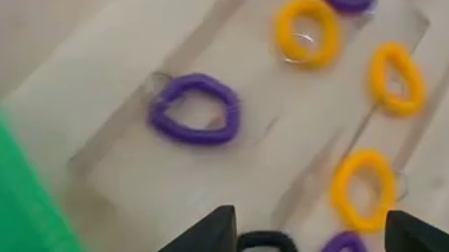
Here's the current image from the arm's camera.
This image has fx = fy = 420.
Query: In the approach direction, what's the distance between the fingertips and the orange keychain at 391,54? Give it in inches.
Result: approximately 9.1 in
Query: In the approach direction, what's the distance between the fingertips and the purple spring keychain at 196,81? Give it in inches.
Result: approximately 6.1 in
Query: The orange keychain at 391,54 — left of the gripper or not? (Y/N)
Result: N
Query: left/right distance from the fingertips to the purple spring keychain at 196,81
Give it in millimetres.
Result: left 61 mm
